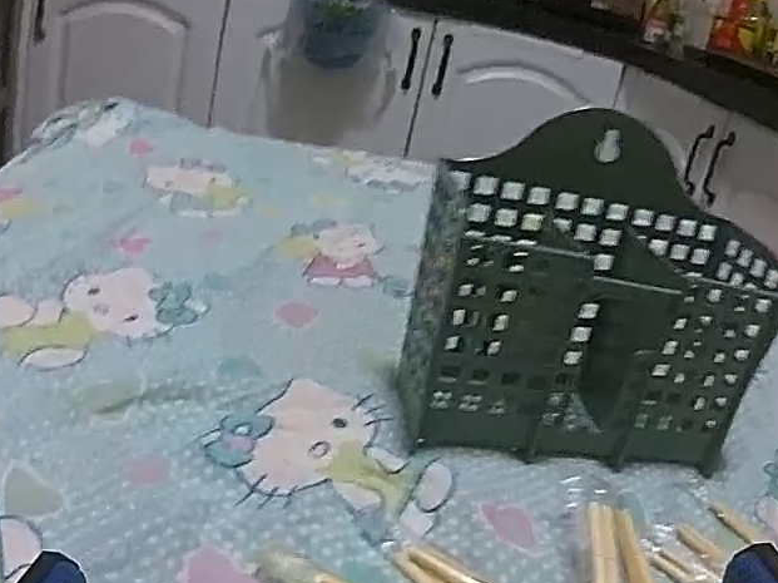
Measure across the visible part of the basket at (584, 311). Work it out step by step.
True span ~ 17.5 cm
Opposite edges: (578, 455), (623, 115)
Span in pixels = sqrt((623 - 578)**2 + (455 - 115)**2) = 343 px
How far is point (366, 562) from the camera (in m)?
0.287
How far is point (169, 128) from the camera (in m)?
0.725
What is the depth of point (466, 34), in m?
1.448
